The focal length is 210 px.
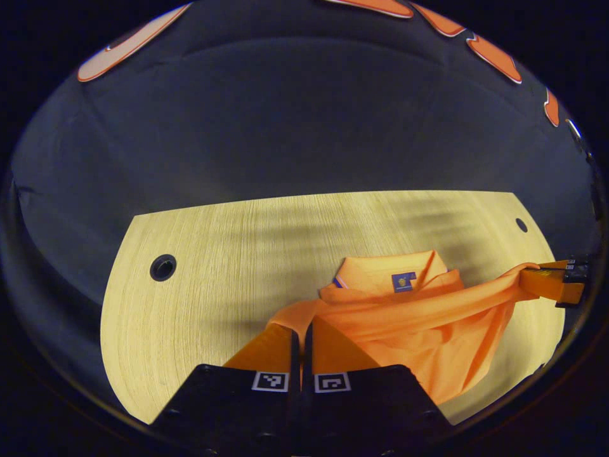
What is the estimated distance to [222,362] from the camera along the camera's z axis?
0.642 feet

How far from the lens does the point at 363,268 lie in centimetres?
28.1

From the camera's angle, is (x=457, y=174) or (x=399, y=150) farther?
(x=457, y=174)

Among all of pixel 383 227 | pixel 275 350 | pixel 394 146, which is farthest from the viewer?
pixel 383 227

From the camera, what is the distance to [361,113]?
226mm

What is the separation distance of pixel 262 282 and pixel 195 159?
0.238m

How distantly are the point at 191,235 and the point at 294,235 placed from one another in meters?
0.200

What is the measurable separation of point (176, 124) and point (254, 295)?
0.300 meters

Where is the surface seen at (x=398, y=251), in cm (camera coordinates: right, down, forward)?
(15.8, 4.3, 31.3)

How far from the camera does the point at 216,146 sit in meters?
0.252

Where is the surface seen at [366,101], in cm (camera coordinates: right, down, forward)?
(8.2, -18.9, 20.7)

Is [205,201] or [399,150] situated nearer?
[399,150]

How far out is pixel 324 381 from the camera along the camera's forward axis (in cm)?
6.2

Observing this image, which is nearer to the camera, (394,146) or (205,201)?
(394,146)

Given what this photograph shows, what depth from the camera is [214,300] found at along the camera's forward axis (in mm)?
264

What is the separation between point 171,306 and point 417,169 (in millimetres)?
511

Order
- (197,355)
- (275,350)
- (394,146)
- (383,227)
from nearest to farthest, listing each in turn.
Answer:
(275,350), (197,355), (394,146), (383,227)

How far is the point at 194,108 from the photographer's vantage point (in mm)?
190

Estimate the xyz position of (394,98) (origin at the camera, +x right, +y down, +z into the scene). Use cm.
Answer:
(12.1, -20.0, 19.9)

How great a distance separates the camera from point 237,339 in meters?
0.223

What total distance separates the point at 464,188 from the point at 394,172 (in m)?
0.272

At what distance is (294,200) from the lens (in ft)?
1.282

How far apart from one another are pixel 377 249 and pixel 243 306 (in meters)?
0.231
